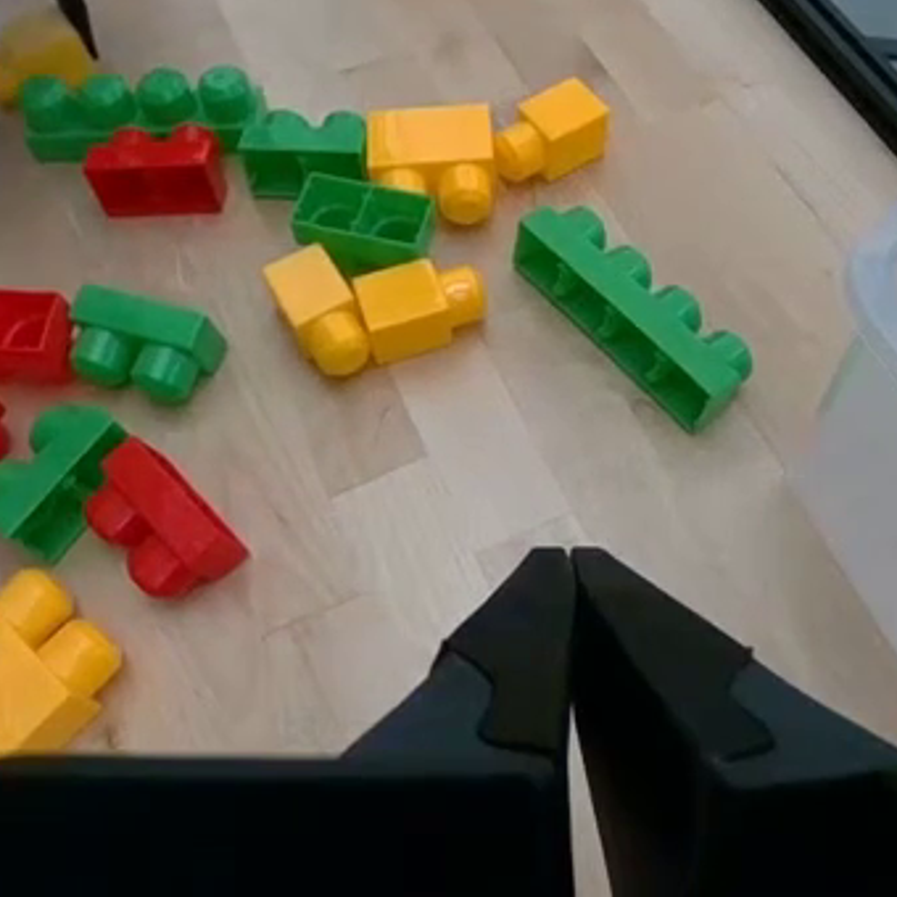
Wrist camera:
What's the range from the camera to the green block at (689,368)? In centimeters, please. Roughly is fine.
~37 cm
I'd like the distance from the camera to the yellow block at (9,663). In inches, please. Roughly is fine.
~13 in
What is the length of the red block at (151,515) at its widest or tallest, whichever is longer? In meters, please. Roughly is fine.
~0.07 m
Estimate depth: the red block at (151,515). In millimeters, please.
~342 mm
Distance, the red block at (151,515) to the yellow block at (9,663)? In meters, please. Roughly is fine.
~0.07 m
